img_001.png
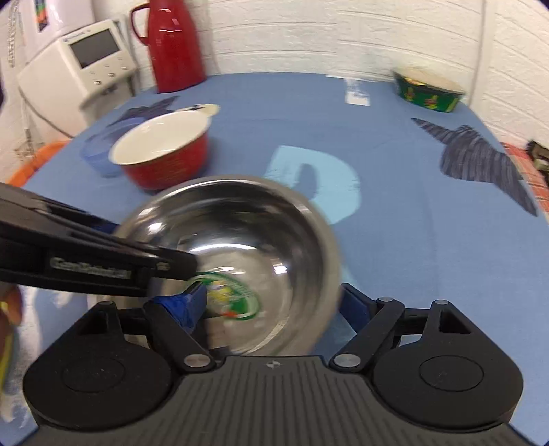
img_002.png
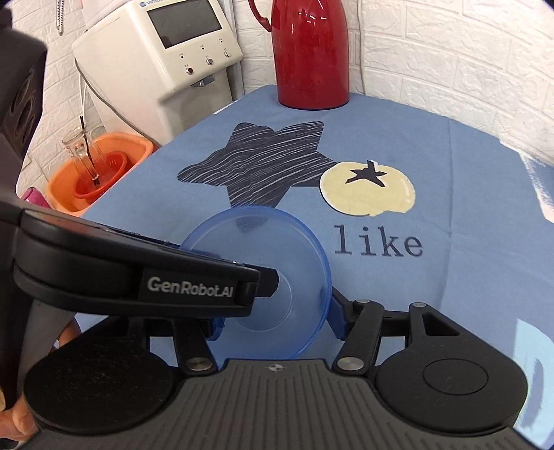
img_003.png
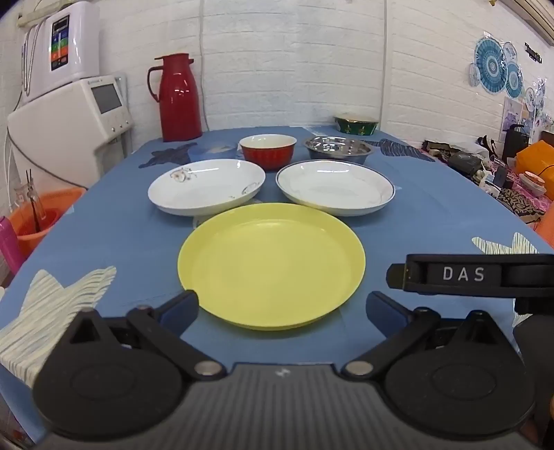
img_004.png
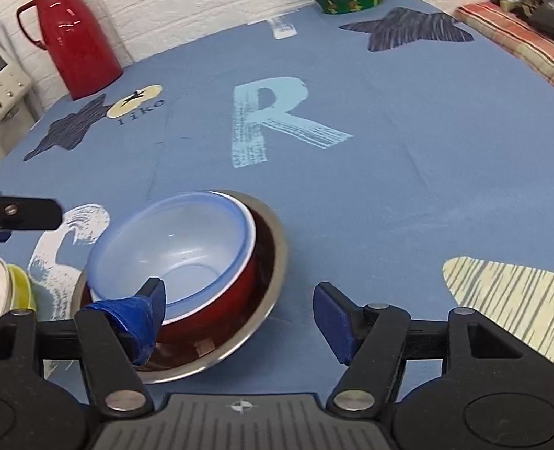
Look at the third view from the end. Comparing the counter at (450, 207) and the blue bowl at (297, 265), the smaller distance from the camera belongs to the blue bowl.
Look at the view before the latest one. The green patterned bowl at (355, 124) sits 0.762 metres from the camera.
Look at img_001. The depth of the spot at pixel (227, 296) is 0.163 metres.
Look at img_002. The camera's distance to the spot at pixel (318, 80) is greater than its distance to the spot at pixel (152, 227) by 0.121 metres.
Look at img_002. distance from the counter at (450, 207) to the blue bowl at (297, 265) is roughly 0.204 metres
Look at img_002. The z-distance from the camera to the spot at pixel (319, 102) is 0.402 metres.
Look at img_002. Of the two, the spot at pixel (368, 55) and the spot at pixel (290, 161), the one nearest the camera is the spot at pixel (290, 161).
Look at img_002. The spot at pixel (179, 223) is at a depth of 0.258 metres.
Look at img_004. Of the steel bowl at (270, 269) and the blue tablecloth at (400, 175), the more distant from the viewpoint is the blue tablecloth.
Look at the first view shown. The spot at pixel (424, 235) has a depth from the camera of 0.187 metres.
